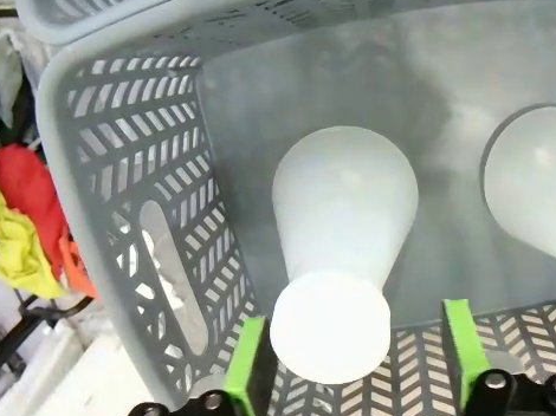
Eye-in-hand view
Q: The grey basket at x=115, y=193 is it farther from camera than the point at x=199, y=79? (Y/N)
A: N
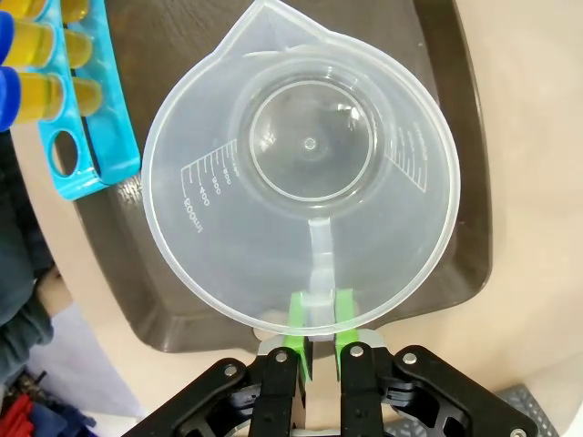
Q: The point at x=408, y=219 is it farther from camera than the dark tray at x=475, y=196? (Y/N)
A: N
